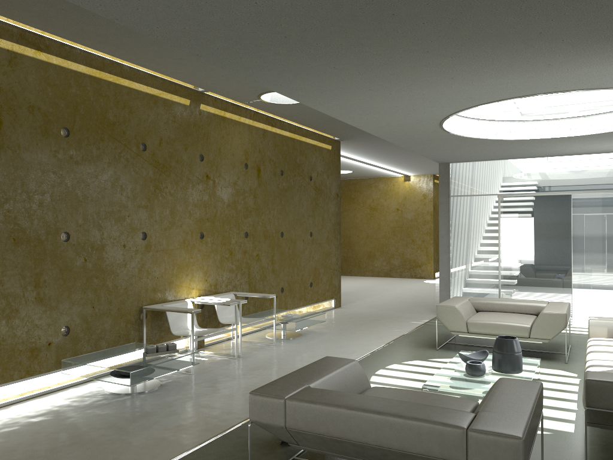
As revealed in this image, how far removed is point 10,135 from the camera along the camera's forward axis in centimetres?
460

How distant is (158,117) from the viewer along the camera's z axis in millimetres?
6164

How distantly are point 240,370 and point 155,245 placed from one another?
1729 mm

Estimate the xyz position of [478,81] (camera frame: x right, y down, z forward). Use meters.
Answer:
(1.39, -1.20, 4.30)

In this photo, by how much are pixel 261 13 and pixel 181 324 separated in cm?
407

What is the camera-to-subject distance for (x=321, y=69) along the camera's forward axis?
396cm

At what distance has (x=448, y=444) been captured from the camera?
2.49m

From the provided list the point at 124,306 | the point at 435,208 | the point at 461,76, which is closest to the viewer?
the point at 461,76

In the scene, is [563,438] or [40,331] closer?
[563,438]

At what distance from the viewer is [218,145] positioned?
714 cm

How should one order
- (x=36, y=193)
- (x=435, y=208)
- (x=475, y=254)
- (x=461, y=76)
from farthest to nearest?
(x=435, y=208), (x=475, y=254), (x=36, y=193), (x=461, y=76)

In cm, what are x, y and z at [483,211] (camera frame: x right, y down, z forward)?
(301, -32, 904)

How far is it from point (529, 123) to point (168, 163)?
182 inches

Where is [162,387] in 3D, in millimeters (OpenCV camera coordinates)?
(-1381, 1513, 5091)

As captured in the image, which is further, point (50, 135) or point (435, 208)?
point (435, 208)

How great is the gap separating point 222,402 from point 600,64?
403cm

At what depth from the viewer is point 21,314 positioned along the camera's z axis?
4685 mm

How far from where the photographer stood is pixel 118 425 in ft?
13.4

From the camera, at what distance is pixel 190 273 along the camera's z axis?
6.65 m

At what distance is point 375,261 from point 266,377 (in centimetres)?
1244

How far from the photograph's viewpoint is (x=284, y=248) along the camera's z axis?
866 cm

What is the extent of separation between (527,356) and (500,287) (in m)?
2.66

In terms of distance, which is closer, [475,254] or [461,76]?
[461,76]
